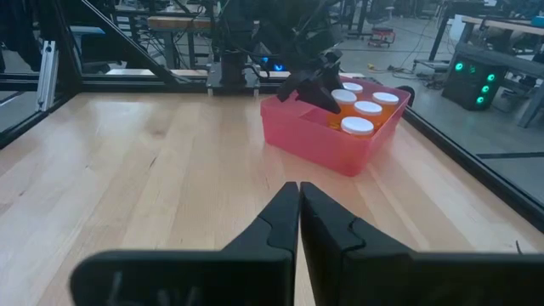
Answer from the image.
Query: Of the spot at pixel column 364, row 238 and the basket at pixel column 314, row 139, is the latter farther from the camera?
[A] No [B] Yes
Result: [B] Yes
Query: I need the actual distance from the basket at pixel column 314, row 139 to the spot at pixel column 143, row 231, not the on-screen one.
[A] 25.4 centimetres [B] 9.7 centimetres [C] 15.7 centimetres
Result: [A] 25.4 centimetres
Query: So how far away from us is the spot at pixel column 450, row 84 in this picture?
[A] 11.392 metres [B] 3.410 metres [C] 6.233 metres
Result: [B] 3.410 metres
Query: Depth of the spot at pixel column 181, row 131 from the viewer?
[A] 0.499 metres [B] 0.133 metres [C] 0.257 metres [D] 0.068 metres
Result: [A] 0.499 metres
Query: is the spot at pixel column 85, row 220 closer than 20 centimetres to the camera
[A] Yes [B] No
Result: [B] No
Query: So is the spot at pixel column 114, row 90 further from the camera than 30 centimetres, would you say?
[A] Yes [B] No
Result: [A] Yes
